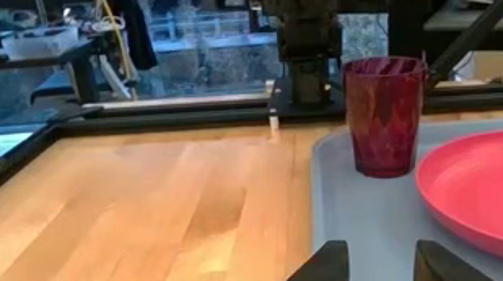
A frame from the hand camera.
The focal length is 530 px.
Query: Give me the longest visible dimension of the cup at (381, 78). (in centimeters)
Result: That's around 13.3 cm.
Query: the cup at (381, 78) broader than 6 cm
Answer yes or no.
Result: Yes.
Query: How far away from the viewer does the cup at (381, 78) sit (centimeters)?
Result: The depth is 51.7 cm.
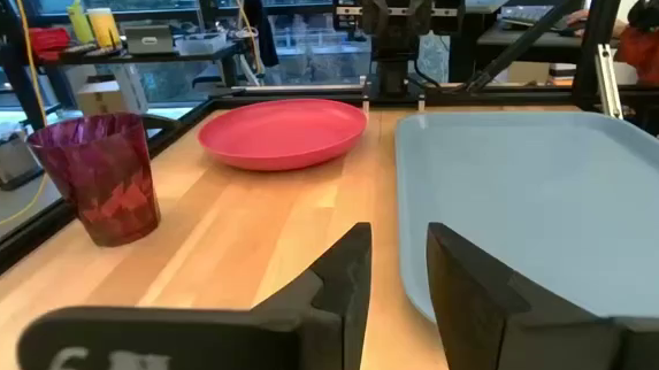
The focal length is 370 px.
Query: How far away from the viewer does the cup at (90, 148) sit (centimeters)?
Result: The depth is 32.0 cm.
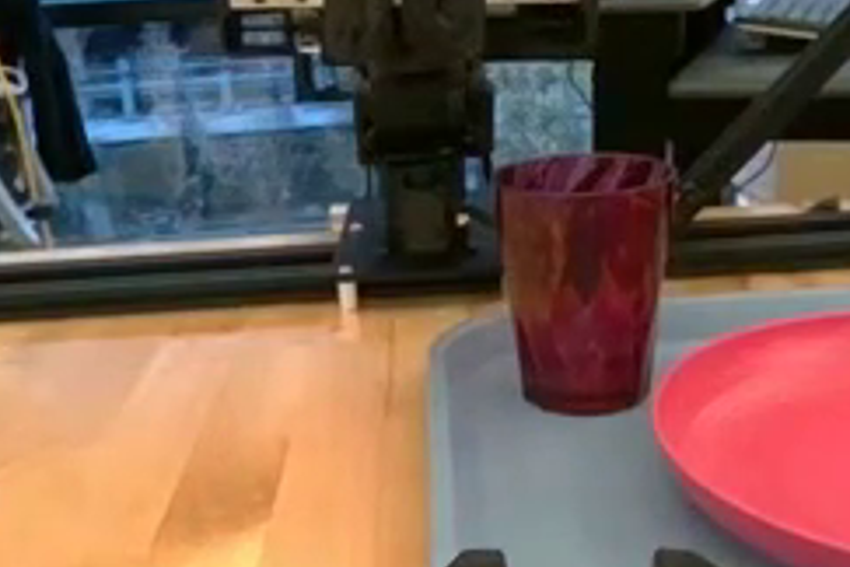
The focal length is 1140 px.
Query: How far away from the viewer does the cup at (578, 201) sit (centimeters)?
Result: The depth is 51.7 cm.
